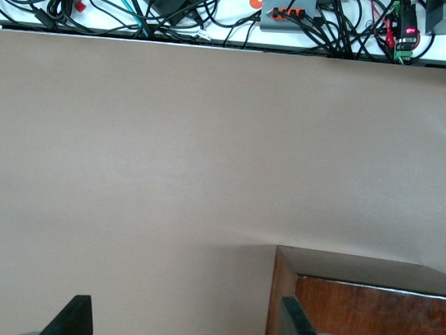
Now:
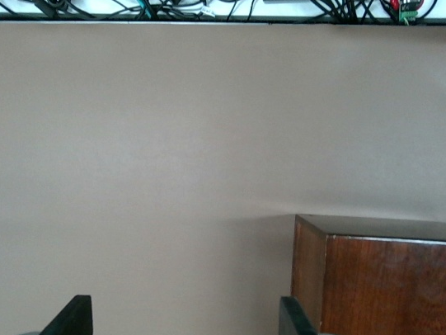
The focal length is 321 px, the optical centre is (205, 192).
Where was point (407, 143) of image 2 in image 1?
[395, 181]
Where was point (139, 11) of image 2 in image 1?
[137, 30]
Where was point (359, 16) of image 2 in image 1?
[354, 51]
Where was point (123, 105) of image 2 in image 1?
[113, 120]
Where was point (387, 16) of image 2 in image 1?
[382, 54]
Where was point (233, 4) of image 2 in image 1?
[230, 30]
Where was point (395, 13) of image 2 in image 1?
[390, 51]
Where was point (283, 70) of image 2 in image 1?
[274, 98]
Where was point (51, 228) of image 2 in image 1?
[30, 238]
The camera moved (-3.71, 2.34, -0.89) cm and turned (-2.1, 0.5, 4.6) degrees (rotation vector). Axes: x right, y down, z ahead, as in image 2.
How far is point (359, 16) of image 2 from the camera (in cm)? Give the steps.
Same point in image 1: (354, 51)
Lens distortion: small
Without the rotation = (354, 51) rotated by (2.1, -0.5, -4.6) degrees = (341, 26)
Disparity in x = 341 - 359 = -18 px
Pixels from centre = 341 - 205 = 136 px
Depth = (focal length · move right - pixels from centre · move ahead) / disparity = (321 · (-3.71) - 136 · (-0.89)) / (-18) = (-1190.91 - (-121.04)) / (-18) = -1069.87 / (-18) = 59.4 cm
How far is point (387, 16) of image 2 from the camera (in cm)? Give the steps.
Same point in image 1: (382, 54)
Lens distortion: small
Without the rotation = (382, 54) rotated by (2.1, -0.5, -4.6) degrees = (369, 27)
Disparity in x = 369 - 387 = -18 px
Pixels from centre = 369 - 205 = 164 px
Depth = (focal length · move right - pixels from centre · move ahead) / disparity = (321 · (-3.71) - 164 · (-0.89)) / (-18) = (-1190.91 - (-145.96)) / (-18) = -1044.95 / (-18) = 58.1 cm
